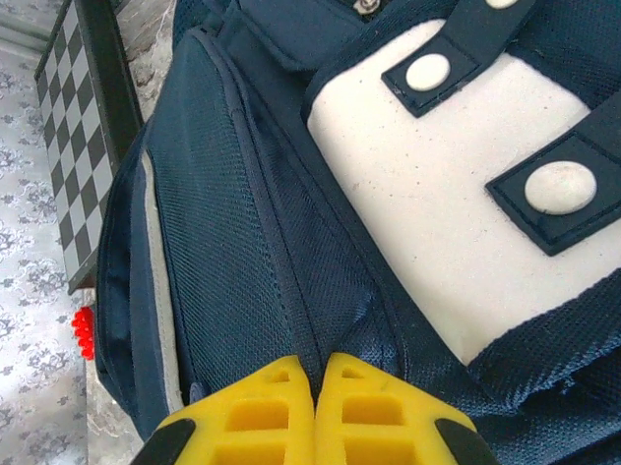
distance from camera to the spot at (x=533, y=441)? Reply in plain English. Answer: Along the camera's viewing axis, the spot at (x=533, y=441) is 0.100 metres out.
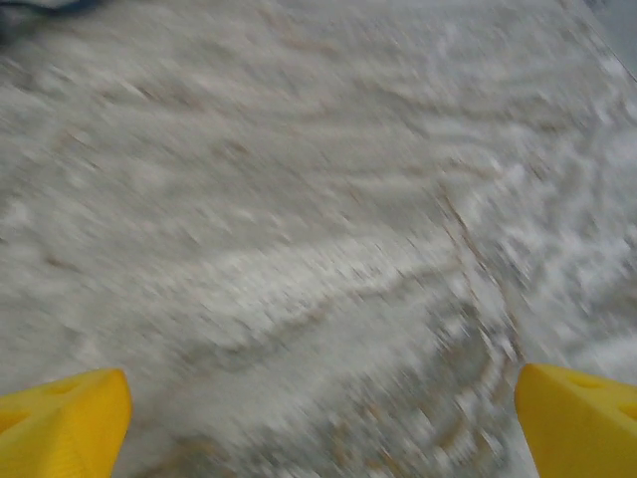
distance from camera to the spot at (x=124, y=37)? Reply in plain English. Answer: Along the camera's viewing axis, the spot at (x=124, y=37) is 0.218 metres out.
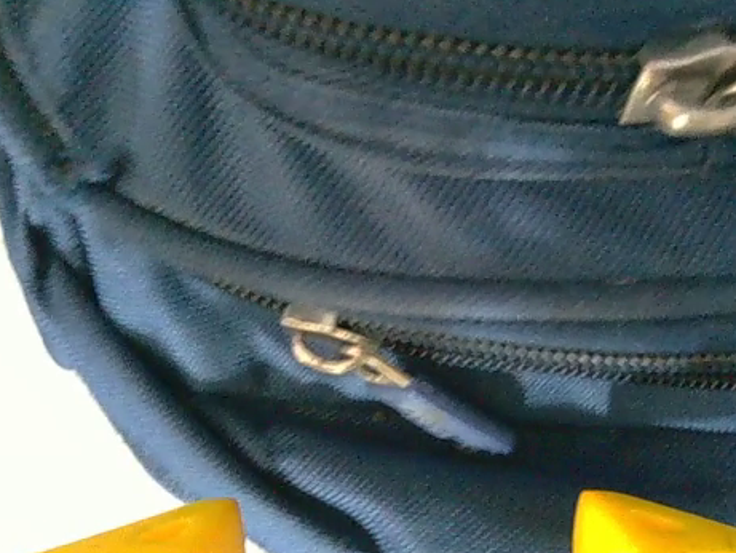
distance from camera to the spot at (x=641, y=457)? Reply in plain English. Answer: Along the camera's viewing axis, the spot at (x=641, y=457) is 0.115 metres out.
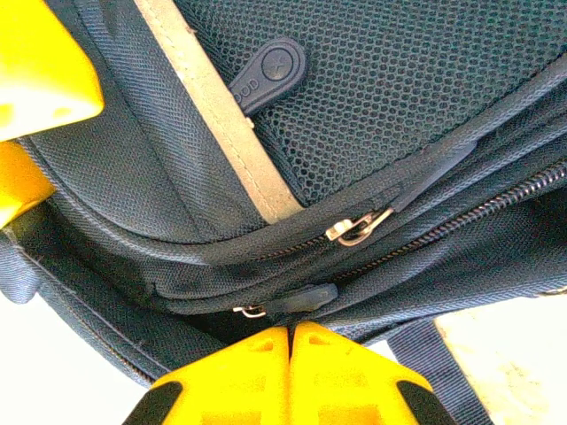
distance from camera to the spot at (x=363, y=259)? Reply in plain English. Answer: Along the camera's viewing axis, the spot at (x=363, y=259) is 0.098 metres out.
